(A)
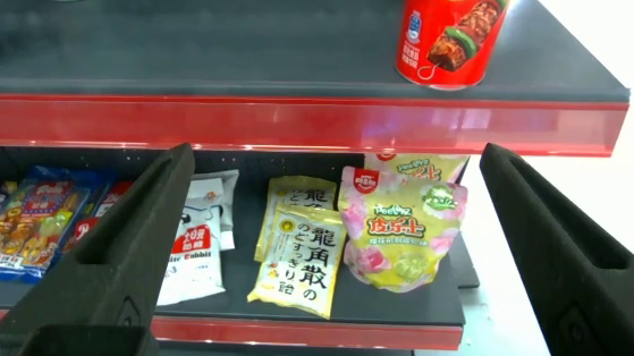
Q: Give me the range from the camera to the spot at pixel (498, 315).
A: 44.8 inches
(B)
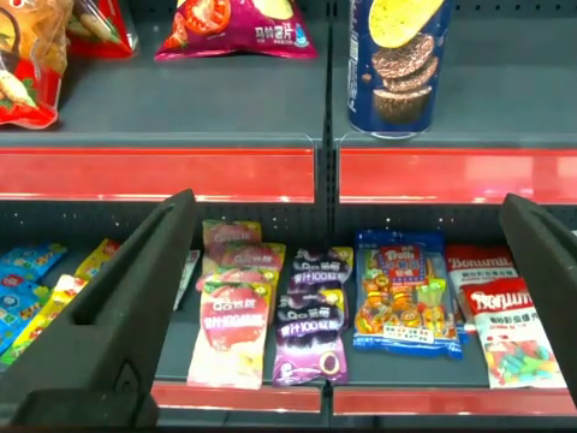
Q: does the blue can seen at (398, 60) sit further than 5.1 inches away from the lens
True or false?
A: true
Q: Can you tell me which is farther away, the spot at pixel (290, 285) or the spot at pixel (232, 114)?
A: the spot at pixel (290, 285)
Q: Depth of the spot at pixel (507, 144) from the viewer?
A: 10.7 inches
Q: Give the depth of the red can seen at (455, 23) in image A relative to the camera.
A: 9.1 inches
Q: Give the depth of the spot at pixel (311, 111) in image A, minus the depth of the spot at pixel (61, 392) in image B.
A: 7.7 inches
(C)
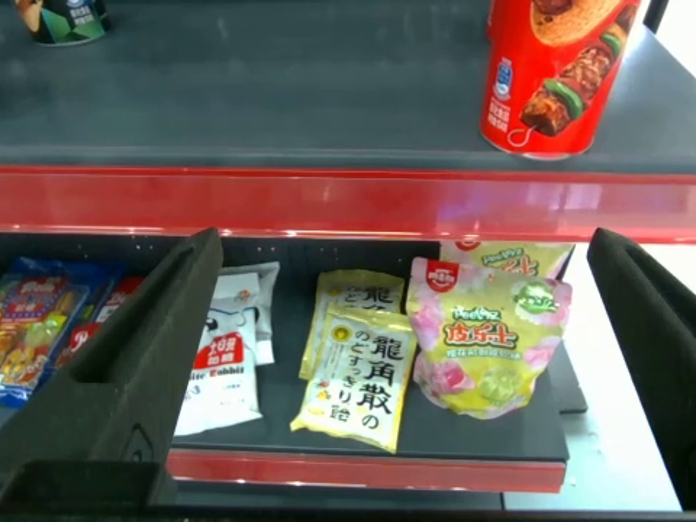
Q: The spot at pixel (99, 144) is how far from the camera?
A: 11.2 inches
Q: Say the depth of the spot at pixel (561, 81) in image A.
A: 11.0 inches
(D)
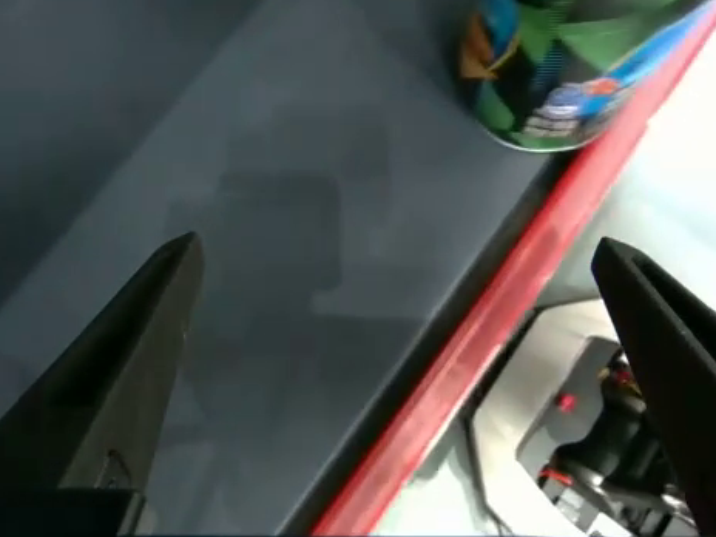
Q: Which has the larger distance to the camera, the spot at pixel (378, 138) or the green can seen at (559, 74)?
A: the spot at pixel (378, 138)
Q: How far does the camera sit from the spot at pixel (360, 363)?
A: 7.3 inches
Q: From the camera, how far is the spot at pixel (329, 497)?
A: 7.1 inches
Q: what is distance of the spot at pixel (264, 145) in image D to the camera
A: 8.2 inches
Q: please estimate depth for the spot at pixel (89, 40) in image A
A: 12.6 inches
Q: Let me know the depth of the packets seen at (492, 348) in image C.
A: 21.3 inches
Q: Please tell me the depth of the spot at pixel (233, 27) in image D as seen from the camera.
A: 8.7 inches
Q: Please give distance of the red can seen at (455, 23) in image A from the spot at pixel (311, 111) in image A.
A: 4.2 inches
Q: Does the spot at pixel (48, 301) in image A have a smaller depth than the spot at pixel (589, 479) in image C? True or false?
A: true
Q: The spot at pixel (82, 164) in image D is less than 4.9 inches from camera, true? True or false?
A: false
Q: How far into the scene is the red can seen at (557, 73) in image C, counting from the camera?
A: 8.9 inches
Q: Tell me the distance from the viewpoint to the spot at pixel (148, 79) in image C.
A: 13.9 inches
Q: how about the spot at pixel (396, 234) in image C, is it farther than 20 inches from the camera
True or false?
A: false
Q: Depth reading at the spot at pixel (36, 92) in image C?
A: 13.5 inches
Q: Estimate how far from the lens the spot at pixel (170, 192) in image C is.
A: 10.5 inches
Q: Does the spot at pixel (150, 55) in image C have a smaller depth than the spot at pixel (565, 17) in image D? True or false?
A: false
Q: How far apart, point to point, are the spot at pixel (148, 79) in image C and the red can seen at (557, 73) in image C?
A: 11.1 inches
